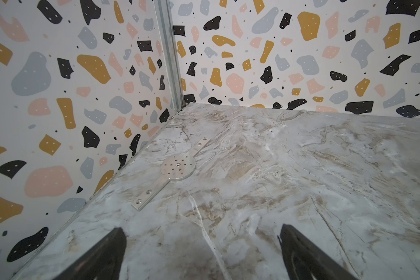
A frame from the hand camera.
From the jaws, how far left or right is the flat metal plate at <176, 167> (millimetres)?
48 mm to the left
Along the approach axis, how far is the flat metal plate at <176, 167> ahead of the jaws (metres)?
0.188 m
